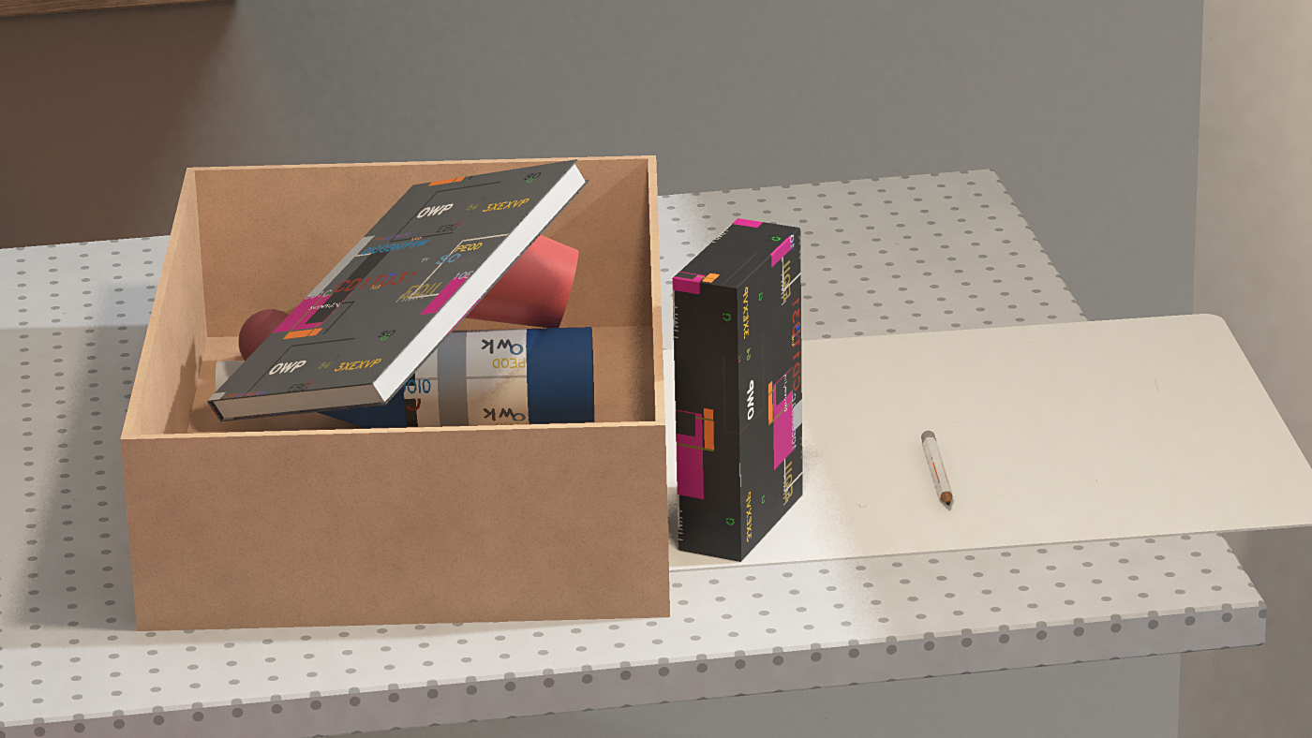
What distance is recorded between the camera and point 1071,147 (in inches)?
178.39

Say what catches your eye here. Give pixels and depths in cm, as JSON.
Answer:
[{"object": "box", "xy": [738, 388], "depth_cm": 230.0}]

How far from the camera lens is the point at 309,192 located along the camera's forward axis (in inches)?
102.63

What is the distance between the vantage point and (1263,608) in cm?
229.3

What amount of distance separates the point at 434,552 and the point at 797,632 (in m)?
0.207

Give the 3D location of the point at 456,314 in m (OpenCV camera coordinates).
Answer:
(-0.114, -0.031, 2.337)

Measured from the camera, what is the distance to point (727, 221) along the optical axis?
2813mm

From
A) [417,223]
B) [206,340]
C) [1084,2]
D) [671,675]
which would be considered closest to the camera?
[671,675]

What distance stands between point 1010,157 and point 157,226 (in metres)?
0.940

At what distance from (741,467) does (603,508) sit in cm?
10.1

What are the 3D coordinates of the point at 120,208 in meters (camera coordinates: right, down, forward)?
(-0.583, -0.175, 4.433)

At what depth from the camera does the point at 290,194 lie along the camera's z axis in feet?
8.554

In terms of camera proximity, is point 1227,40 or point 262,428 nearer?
point 262,428

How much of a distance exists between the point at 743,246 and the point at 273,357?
290 mm

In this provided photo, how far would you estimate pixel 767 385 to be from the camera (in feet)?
7.679

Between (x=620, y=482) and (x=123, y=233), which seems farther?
(x=123, y=233)

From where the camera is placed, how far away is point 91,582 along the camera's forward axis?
2.347 meters

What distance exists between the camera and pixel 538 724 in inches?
133.38
